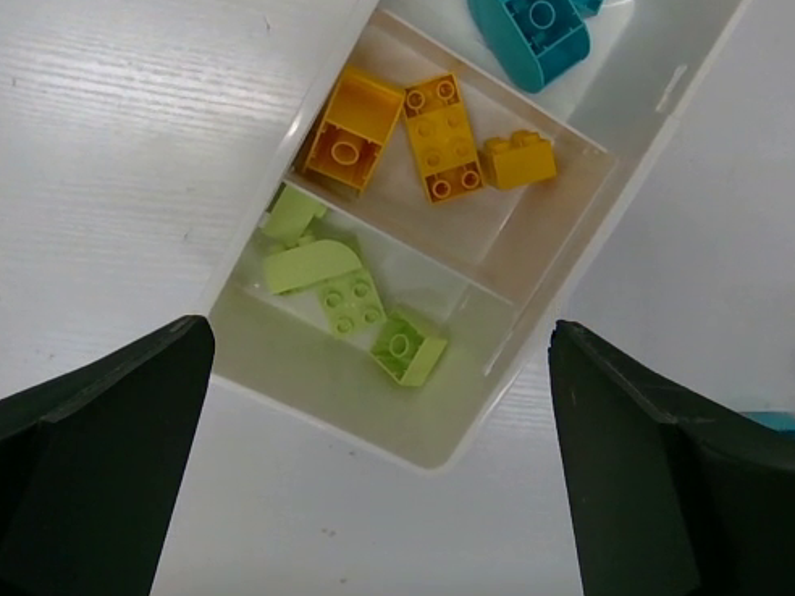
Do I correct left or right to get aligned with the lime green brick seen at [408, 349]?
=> right
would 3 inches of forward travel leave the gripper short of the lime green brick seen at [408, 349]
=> yes
